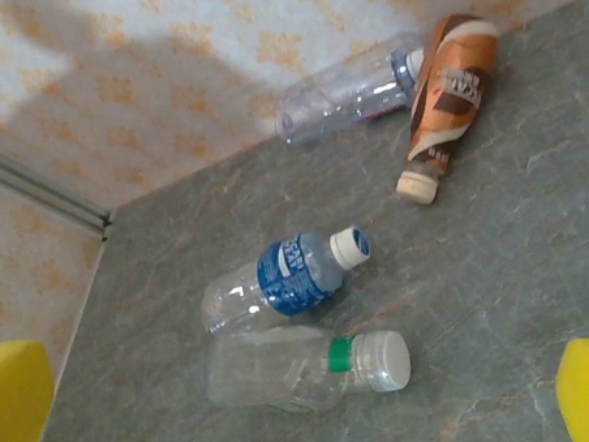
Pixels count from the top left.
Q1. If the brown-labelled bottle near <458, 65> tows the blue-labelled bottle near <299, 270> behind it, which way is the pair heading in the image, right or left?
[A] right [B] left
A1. [A]

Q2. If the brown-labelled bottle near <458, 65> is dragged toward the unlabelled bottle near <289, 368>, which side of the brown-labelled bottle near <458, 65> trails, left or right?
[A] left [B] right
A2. [B]

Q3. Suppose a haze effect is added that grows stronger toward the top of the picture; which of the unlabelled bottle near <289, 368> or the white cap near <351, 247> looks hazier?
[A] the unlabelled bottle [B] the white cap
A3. [B]

